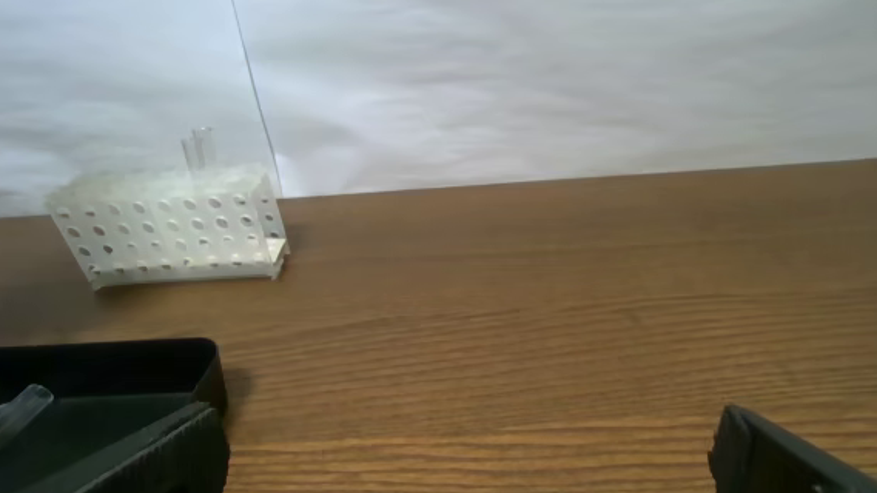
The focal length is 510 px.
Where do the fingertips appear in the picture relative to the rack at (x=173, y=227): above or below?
In the picture, the fingertips are below the rack at (x=173, y=227).

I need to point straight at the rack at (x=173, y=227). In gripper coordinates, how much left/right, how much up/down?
The in-plane displacement from the gripper axis to the rack at (x=173, y=227) amounts to 26.7 centimetres left and 9.5 centimetres down.

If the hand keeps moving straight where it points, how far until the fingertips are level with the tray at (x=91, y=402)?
Around 18.7 centimetres to go.

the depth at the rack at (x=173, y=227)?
Looks like 44.4 centimetres.

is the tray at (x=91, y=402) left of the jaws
yes

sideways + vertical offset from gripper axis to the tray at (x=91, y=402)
In the gripper frame, pointing the fingers straight at the tray at (x=91, y=402) calls for a shift of 26.5 centimetres left and 16.5 centimetres down.

